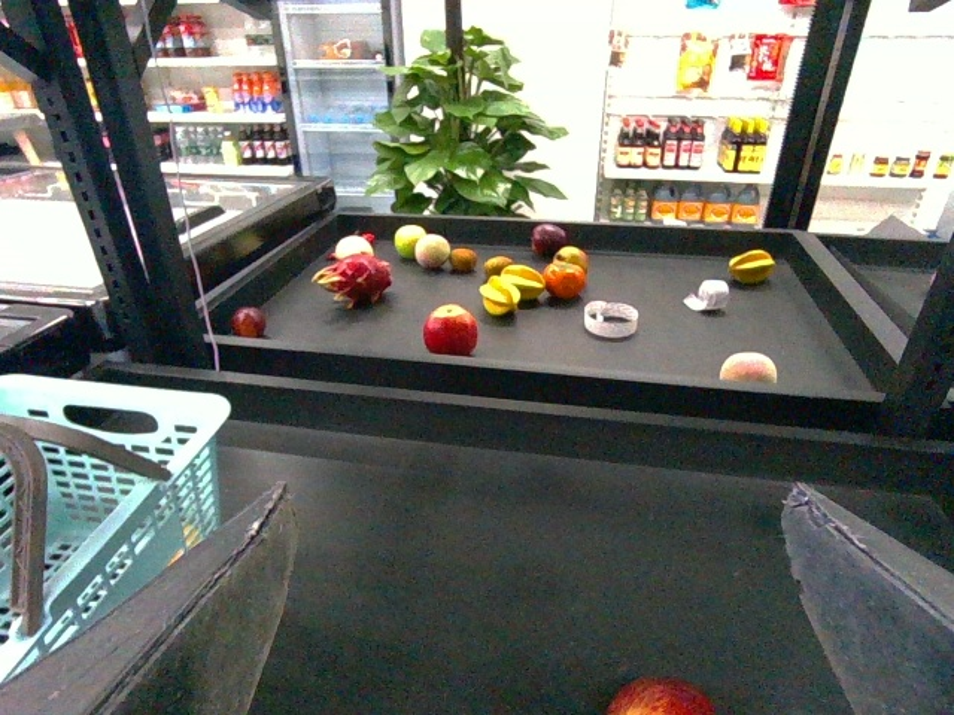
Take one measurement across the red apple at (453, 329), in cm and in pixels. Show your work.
Actual size ≈ 9.0 cm
Endpoints: (424, 329), (477, 329)
Apparent size = 477 − 424 = 53 px
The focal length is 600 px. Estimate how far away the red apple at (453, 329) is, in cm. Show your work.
Distance from the camera = focal length × actual size / apparent size = 600 × 9.0 / 53 = 101.9 cm
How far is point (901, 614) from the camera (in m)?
0.074
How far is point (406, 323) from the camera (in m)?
1.126
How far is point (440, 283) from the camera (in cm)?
130.0
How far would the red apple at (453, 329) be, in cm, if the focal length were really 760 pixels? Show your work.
Distance from the camera = focal length × actual size / apparent size = 760 × 9.0 / 53 = 129.1 cm
